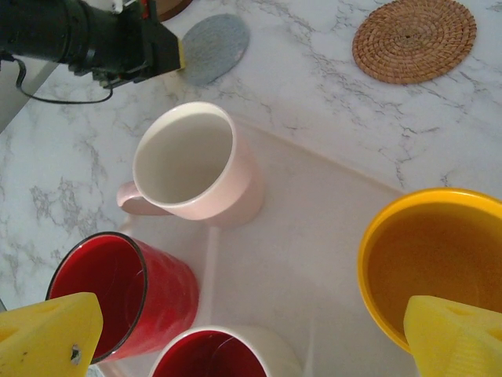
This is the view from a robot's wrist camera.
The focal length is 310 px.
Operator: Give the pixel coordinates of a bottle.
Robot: This image doesn't seem to have a bottle in it.
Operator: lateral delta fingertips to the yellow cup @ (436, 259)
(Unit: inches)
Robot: Right 5.1 inches.
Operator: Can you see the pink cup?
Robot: Yes.
